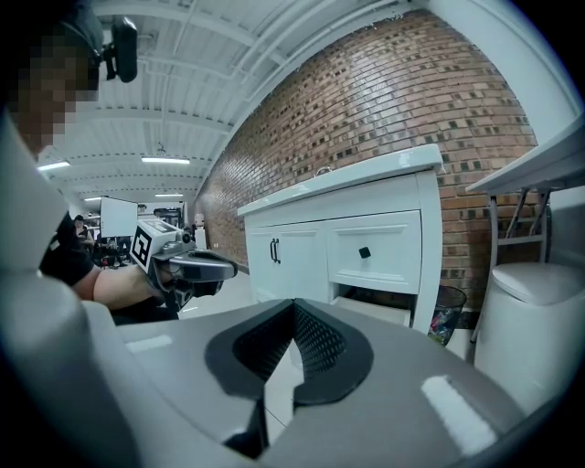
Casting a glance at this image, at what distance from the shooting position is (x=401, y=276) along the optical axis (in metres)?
0.308

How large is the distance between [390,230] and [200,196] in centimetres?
566.5

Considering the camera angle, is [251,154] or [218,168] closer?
[251,154]

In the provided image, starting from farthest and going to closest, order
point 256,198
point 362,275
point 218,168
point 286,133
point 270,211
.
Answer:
point 218,168, point 256,198, point 286,133, point 270,211, point 362,275

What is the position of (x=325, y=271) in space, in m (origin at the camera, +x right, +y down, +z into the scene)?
(0.117, 0.140, 0.487)

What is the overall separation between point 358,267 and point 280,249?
1.249 ft

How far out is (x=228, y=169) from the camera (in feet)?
7.773

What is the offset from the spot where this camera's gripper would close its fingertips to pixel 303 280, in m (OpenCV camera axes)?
(0.050, 0.151, 0.465)

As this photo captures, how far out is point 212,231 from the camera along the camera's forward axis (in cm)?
363.2

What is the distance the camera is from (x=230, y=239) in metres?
2.519

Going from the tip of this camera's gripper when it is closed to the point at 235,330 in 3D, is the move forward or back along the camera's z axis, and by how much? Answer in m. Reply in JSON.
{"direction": "back", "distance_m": 0.052}

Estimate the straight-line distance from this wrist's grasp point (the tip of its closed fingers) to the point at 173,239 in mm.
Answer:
238

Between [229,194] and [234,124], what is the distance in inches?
58.12

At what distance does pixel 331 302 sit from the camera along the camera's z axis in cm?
48.5

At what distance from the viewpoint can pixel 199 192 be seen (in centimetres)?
422.6

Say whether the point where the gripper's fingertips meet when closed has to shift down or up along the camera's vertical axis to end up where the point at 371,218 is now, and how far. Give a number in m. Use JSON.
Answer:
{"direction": "up", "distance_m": 0.092}

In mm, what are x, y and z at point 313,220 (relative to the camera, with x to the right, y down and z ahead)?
(72, -45, 514)

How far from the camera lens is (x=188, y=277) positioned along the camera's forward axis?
177 millimetres

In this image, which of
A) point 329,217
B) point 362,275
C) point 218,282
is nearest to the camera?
point 218,282

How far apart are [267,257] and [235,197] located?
5.858 feet

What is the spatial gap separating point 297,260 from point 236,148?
2.386m

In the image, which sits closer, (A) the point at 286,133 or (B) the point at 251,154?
(A) the point at 286,133

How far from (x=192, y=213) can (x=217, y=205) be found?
2030 mm

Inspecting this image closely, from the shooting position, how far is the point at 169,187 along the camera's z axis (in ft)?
11.693

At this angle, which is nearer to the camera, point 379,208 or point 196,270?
point 196,270

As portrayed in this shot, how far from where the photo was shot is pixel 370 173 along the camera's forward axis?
0.314 m

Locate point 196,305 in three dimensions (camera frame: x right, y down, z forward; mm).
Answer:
(-1331, 996, 1520)
